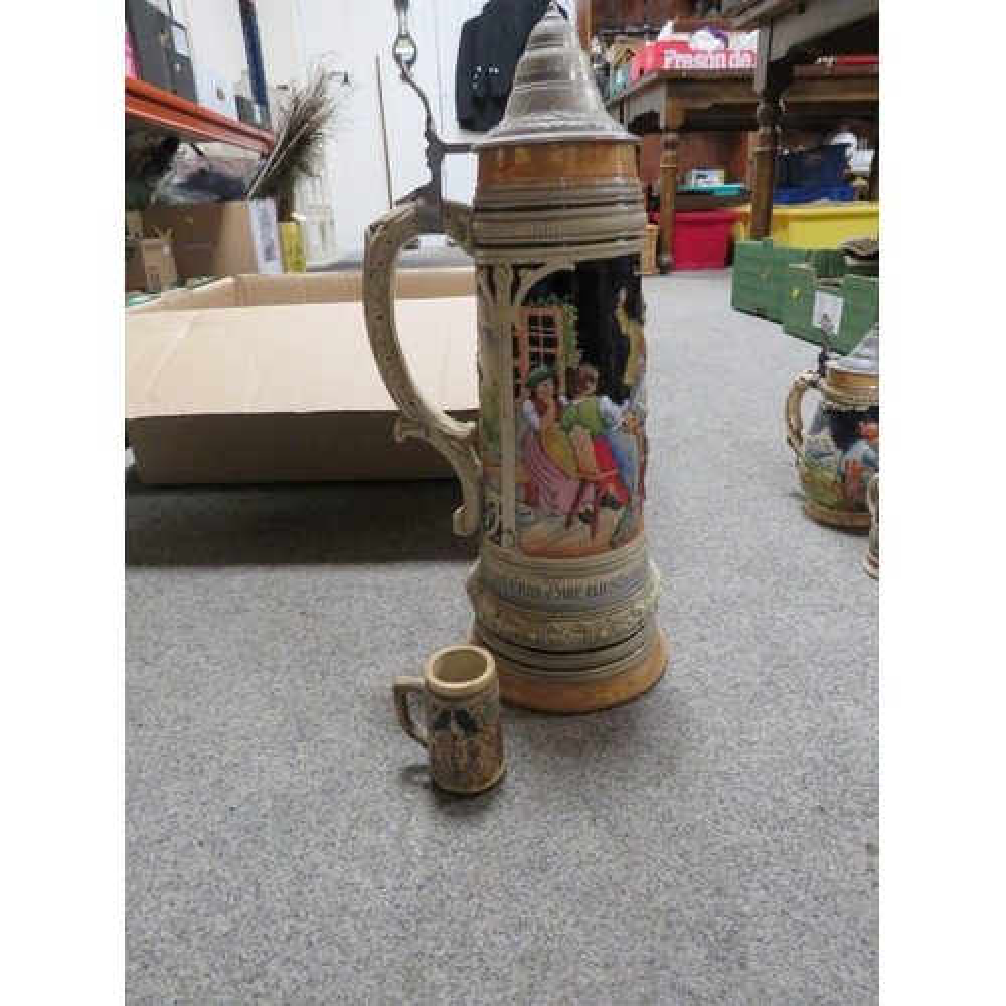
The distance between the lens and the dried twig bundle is 3.22 m.
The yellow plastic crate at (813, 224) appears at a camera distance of 3.30 m.
